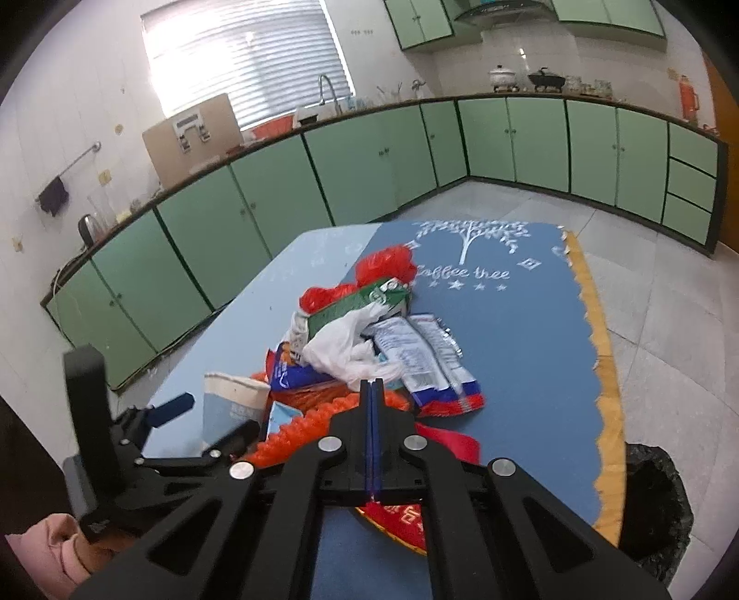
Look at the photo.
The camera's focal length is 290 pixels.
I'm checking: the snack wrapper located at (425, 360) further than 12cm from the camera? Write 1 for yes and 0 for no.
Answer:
1
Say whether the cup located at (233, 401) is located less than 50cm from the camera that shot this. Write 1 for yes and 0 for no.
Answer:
1
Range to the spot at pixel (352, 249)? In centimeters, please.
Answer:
Its depth is about 48.6cm.
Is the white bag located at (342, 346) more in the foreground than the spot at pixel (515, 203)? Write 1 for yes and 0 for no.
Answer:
1
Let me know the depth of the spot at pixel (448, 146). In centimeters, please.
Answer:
The camera is 191.0cm from the spot at pixel (448, 146).
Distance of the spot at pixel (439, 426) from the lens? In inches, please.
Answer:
8.3in, roughly.
